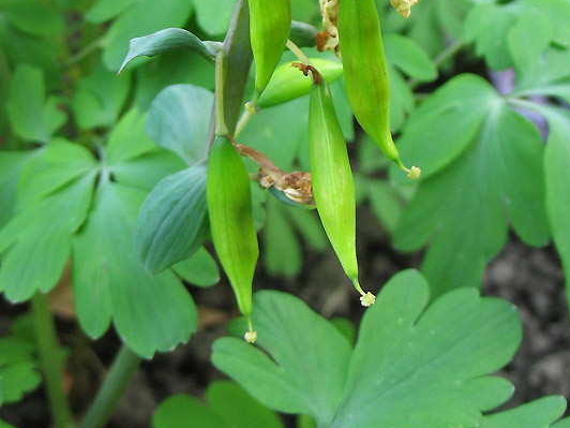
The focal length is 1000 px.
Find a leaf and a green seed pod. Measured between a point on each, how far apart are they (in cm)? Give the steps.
Leaf: pixel (377, 362), depth ≈ 12.2 cm
Green seed pod: pixel (332, 178), depth ≈ 9.5 cm
Difference across the image ≈ 2.5 cm
Depth difference = 12.2 - 9.5 = 2.7 cm
Straight-line distance = √(difference across the image² + depth difference²) = √(2.5² + 2.7²) = 3.7 cm
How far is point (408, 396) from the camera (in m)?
0.119
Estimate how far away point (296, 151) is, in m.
0.135
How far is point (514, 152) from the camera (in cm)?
13.4
